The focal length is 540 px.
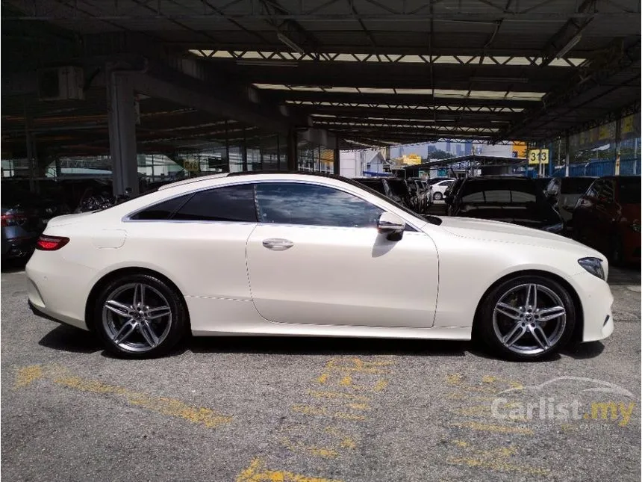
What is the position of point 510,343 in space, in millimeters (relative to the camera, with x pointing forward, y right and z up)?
(4406, 1541, -829)

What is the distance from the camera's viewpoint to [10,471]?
116 inches

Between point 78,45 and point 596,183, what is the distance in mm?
11741

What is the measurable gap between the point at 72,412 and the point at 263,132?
20448mm

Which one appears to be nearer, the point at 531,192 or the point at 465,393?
the point at 465,393

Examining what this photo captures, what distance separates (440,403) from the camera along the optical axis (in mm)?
3686

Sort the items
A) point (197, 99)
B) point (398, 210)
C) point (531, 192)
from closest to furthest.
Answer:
point (398, 210) → point (531, 192) → point (197, 99)

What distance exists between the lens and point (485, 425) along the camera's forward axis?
3365 millimetres

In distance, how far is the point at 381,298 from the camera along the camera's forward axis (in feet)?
14.3

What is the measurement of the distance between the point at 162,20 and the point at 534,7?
7042 millimetres

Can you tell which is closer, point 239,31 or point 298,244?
point 298,244

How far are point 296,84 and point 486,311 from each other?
14408 mm

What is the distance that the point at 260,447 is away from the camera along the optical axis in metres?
3.13

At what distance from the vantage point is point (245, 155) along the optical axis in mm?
21453

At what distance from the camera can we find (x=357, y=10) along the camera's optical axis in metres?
10.3

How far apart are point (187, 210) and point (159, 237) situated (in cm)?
34

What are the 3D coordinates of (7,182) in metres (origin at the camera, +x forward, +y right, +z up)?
(14.00, -8.09, 1.50)

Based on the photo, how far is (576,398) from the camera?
3750mm

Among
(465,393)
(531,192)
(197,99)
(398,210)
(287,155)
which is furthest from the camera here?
(287,155)

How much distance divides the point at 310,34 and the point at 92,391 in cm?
964

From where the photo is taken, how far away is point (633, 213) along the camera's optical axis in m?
8.95

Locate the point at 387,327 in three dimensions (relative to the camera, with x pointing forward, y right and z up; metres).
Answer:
(4.43, 0.54, -0.71)

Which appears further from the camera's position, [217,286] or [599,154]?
[599,154]
